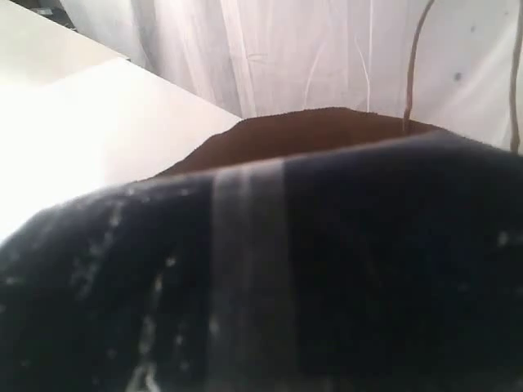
Of pixel (458,129) and pixel (305,88), the camera is farther from pixel (305,88).
Pixel (260,69) and pixel (461,21) sit about 38.7 centimetres from each other.
The range from the camera to pixel (512,55) is 44.2 centimetres.
Between pixel (260,69) and pixel (461,21), the one that lies farther from the camera is pixel (260,69).
Taking depth into account, pixel (439,23) and pixel (305,88) are 27.1 centimetres apart.
Relative to the camera, pixel (451,75) sits at a depth of 51.3 centimetres.
Along the camera's viewing axis, pixel (439,23) is 48.5 centimetres out.
The direct distance between pixel (451,75) and pixel (458,129) works out to 7.9 centimetres.
